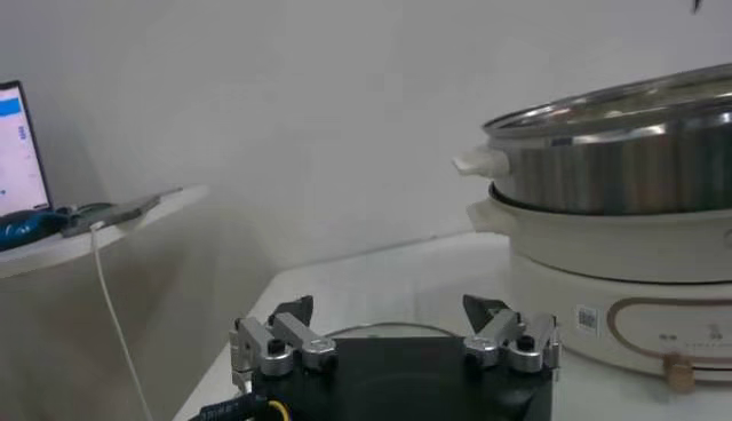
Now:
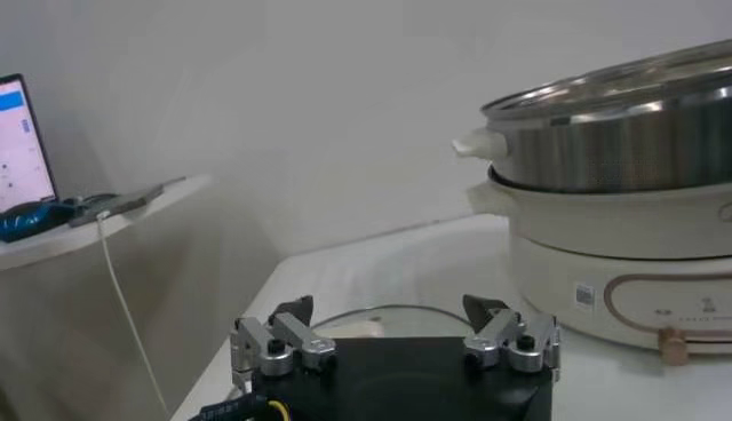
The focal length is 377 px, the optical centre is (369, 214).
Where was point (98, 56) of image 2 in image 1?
[99, 66]
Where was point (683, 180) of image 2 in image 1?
[688, 203]
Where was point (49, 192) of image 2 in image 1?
[43, 200]
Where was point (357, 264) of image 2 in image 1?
[354, 280]
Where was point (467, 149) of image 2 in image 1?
[468, 166]
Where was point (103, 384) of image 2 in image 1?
[89, 399]
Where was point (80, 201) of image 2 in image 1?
[74, 211]
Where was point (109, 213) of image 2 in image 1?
[103, 224]
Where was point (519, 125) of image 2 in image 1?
[521, 144]
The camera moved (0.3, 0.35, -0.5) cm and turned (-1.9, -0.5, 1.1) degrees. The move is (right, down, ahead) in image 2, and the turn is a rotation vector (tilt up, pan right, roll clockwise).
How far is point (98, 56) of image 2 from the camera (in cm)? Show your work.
Match in image 1: (99, 66)
Lens distortion: small
Without the rotation = (99, 66) rotated by (1.9, 0.5, -1.1) degrees = (97, 58)
Disparity in y = 58 − 56 = 2 px, too small to triangulate
Depth by eye ≈ 70.0 cm
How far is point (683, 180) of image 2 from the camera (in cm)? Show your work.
Match in image 1: (688, 203)
Lens distortion: small
Without the rotation = (688, 203) rotated by (1.9, 0.5, -1.1) degrees = (694, 184)
Disparity in x = 694 − 683 = 11 px
Pixels from centre = 694 − 369 = 325 px
Depth = (focal length × move right − pixels from centre × move ahead) ÷ disparity = (377 × 0.3 − 325 × (-0.5)) ÷ 11 = (113.1 − (-162.5)) ÷ 11 = 275.6 ÷ 11 = 25.1 cm
